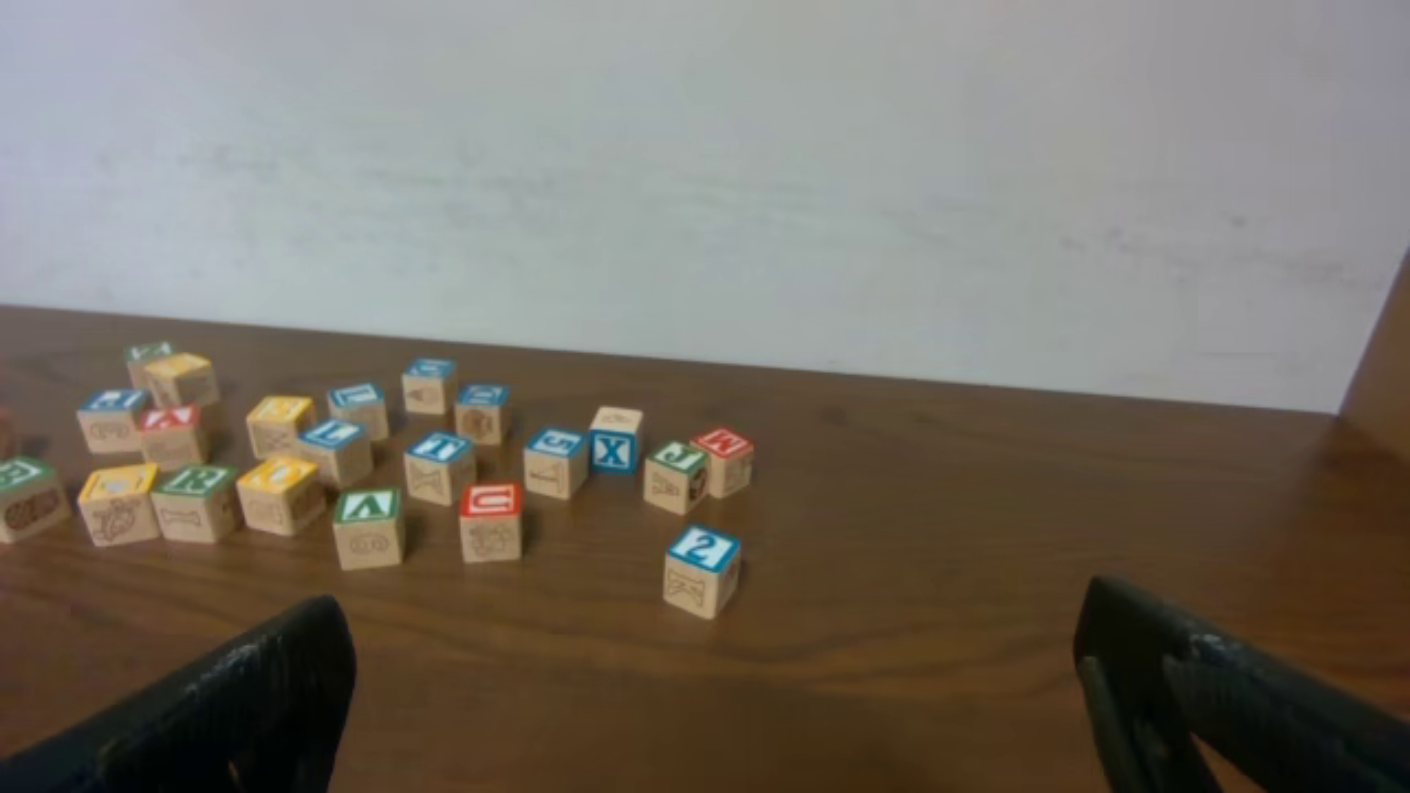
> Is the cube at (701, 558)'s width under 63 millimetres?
yes
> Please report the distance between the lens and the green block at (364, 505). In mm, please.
It's 369 millimetres away.
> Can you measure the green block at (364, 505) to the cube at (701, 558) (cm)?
They're about 17.7 centimetres apart.
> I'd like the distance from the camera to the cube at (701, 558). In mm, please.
Estimated at 352 millimetres.
